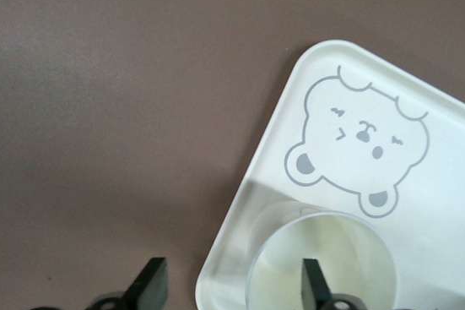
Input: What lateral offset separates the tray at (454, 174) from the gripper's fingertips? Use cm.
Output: Right: 16.5 centimetres.
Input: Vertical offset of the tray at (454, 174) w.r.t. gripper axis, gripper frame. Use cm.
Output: Up: 4.3 centimetres.
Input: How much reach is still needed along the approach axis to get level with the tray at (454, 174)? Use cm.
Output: 9.1 centimetres.
